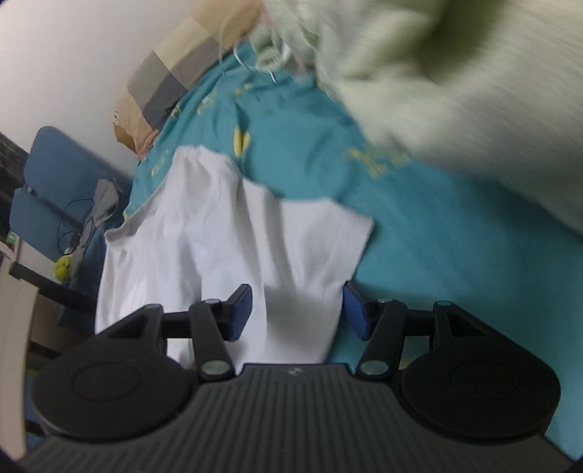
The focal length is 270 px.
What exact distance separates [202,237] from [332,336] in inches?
6.04

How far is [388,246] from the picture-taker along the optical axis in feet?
0.60

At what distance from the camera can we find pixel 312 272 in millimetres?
188

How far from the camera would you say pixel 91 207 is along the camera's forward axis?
107.2cm

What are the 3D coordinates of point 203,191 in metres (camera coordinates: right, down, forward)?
(-0.103, -0.039, 0.286)

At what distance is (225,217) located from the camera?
9.68 inches

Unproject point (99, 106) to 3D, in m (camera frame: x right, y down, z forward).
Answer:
(-0.884, -0.537, 0.888)

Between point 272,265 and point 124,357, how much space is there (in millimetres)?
152

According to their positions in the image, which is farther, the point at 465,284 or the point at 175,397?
the point at 465,284

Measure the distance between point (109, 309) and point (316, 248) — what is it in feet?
1.36

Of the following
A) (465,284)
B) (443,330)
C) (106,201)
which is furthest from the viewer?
(106,201)

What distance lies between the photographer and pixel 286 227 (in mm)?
224

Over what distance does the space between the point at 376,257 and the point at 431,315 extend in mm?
96

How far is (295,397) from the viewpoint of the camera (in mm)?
48

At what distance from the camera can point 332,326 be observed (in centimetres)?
15.9

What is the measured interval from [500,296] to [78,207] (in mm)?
1553

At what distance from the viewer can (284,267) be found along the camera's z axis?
0.20 metres

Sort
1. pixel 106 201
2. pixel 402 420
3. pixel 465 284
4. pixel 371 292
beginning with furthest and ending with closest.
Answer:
pixel 106 201 > pixel 371 292 > pixel 465 284 > pixel 402 420

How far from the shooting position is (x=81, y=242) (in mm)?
893

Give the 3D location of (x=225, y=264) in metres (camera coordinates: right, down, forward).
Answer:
(-0.058, 0.031, 0.215)

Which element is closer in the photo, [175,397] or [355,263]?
[175,397]

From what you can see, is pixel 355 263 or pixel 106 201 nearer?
pixel 355 263

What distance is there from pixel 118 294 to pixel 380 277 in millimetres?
421
